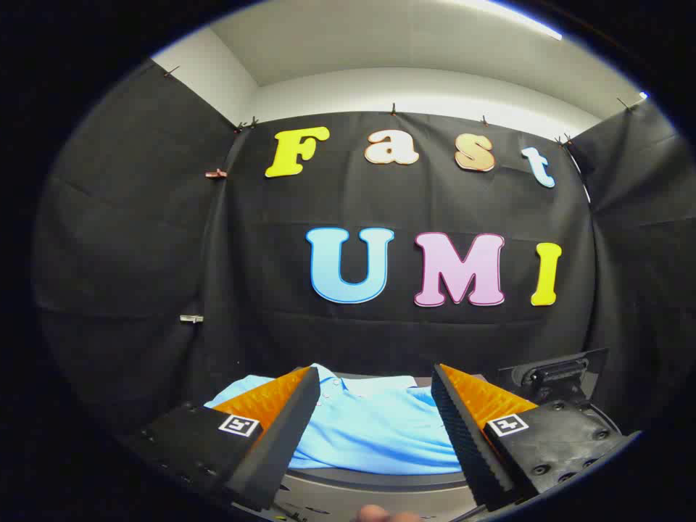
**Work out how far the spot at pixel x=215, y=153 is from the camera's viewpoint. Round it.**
It's 89 cm away.

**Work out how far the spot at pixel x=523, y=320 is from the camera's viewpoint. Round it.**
It's 75 cm away.

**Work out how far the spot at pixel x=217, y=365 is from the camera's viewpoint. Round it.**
It's 79 cm away.

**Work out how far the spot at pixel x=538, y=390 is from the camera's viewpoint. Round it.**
It's 31 cm away.

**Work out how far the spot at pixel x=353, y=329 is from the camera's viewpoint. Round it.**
It's 82 cm away.

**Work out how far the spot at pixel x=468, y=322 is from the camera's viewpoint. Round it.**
It's 78 cm away.

